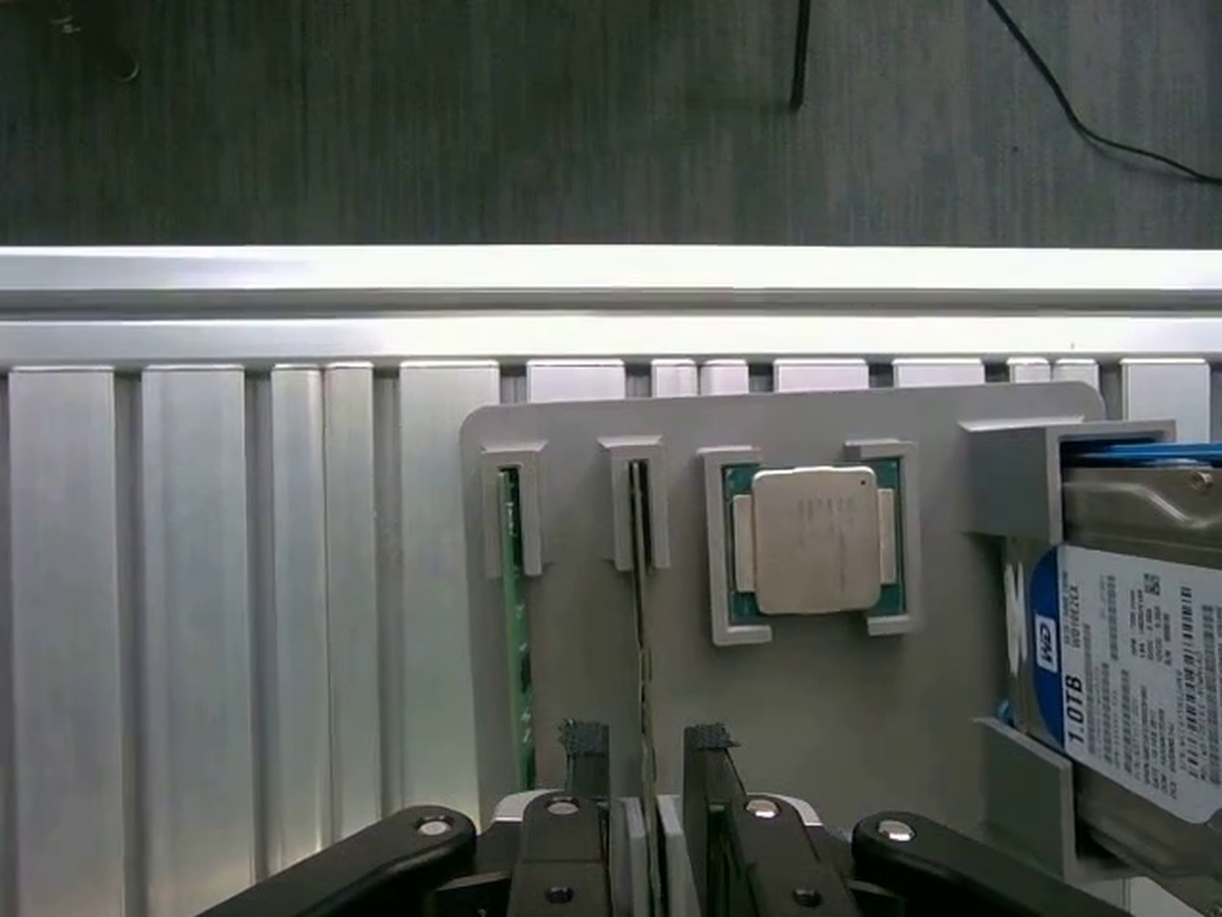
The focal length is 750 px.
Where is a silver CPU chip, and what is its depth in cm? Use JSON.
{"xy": [816, 541], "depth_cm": 22.3}
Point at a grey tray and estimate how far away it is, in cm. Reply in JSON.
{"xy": [573, 440], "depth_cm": 23.3}
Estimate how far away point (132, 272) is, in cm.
23.1
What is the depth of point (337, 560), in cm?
23.5
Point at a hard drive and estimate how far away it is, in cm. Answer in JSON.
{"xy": [1125, 648], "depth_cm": 18.5}
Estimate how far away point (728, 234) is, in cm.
109.5
